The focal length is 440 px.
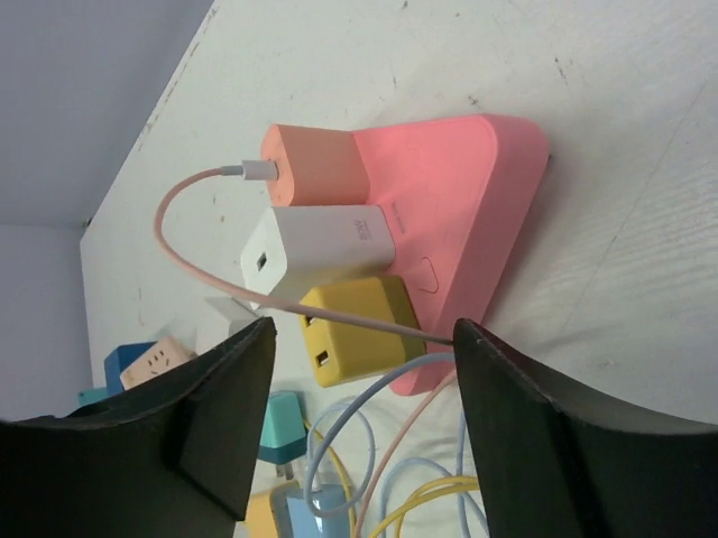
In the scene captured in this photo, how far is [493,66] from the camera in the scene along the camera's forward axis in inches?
8.27

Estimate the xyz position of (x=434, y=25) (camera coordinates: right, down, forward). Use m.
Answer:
(0.036, -0.134, 0.234)

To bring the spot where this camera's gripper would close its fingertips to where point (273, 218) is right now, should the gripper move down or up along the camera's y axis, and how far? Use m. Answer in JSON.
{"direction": "up", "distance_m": 0.042}

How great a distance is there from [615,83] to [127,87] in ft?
1.88

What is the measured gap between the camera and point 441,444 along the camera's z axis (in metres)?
0.23

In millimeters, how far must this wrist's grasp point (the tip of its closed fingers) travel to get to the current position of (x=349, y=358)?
34

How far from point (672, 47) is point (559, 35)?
4.5cm

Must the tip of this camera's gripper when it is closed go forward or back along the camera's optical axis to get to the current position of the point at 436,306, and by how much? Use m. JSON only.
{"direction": "forward", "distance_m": 0.037}

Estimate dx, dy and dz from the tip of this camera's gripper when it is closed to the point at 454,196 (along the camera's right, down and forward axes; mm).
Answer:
(35, -49, 23)

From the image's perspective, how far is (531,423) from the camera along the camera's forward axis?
78 millimetres

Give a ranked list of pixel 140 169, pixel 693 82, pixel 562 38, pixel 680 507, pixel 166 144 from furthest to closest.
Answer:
pixel 140 169
pixel 166 144
pixel 562 38
pixel 693 82
pixel 680 507

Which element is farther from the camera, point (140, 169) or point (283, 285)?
point (140, 169)

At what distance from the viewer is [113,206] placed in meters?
0.67

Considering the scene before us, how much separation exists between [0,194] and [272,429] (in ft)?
2.32

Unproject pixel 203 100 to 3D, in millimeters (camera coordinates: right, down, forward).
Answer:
(-165, -176, 438)

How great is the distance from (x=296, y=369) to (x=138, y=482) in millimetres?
268

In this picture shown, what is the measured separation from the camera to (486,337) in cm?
11.9

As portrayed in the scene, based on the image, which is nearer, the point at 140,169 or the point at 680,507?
the point at 680,507

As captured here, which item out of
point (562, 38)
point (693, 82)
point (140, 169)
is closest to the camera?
point (693, 82)

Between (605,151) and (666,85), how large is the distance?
29 millimetres

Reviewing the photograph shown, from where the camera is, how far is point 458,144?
16.8 cm

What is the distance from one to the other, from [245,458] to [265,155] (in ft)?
0.49

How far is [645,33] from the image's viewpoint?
16.4 cm

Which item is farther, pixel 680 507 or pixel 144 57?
pixel 144 57

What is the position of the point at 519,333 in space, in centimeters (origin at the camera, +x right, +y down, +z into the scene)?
(6.9, 2.6, 20.1)

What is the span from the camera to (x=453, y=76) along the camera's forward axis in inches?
8.90

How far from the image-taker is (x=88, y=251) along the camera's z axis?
0.79 metres
